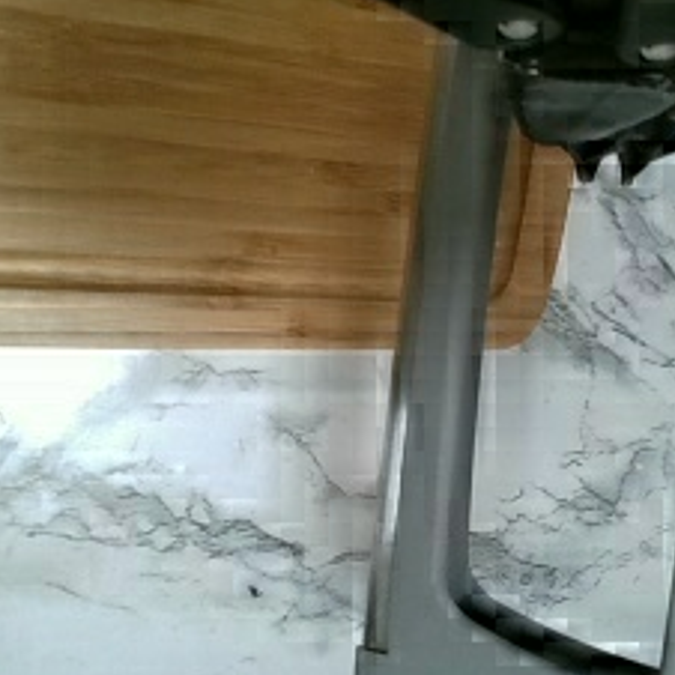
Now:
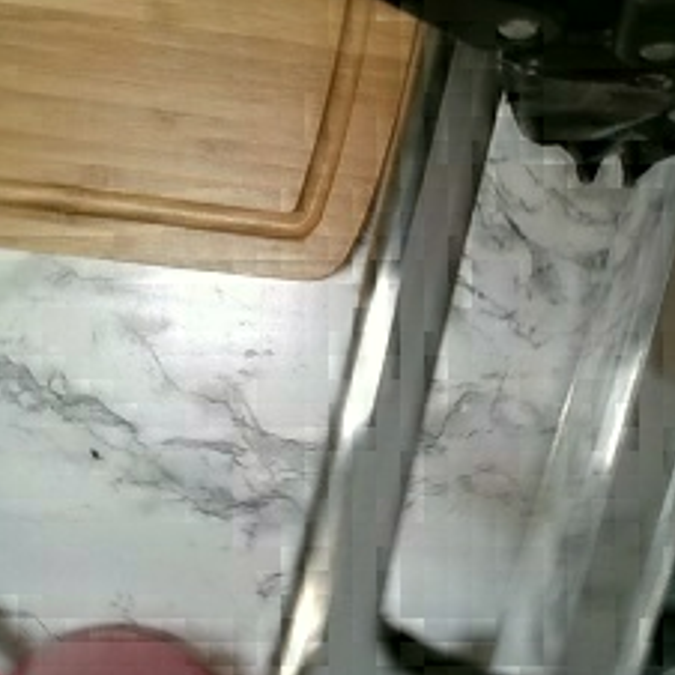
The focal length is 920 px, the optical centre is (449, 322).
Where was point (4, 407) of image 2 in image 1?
[132, 553]
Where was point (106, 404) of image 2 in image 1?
[260, 526]
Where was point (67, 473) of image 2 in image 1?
[221, 622]
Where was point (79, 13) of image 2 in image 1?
[227, 43]
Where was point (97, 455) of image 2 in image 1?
[255, 592]
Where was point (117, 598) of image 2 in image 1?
out of view
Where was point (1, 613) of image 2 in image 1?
out of view
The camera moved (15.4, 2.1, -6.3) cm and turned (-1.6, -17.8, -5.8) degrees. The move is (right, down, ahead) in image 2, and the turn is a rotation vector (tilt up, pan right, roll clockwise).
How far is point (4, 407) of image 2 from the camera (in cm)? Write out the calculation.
Match in image 1: (132, 553)
Lens distortion: small
Without the rotation = (132, 553) rotated by (1.6, 17.8, 5.8) degrees = (411, 496)
Parallax in x = 411 - 4 = 407 px
Pixels from centre = 411 - 449 = -38 px
Depth = (focal length · move right - pixels from centre · move ahead) / parallax = (920 · 15.4 - (-38) · (-6.3)) / 407 = (14168 - 239.4) / 407 = 13928.6 / 407 = 34.2 cm
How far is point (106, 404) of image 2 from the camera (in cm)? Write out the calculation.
Match in image 1: (260, 526)
Lens distortion: small
Without the rotation = (260, 526) rotated by (1.6, 17.8, 5.8) degrees = (531, 490)
Parallax in x = 531 - 106 = 425 px
Pixels from centre = 531 - 449 = 82 px
Depth = (focal length · move right - pixels from centre · move ahead) / parallax = (920 · 15.4 - 82 · (-6.3)) / 425 = (14168 - (-516.6)) / 425 = 14684.6 / 425 = 34.6 cm
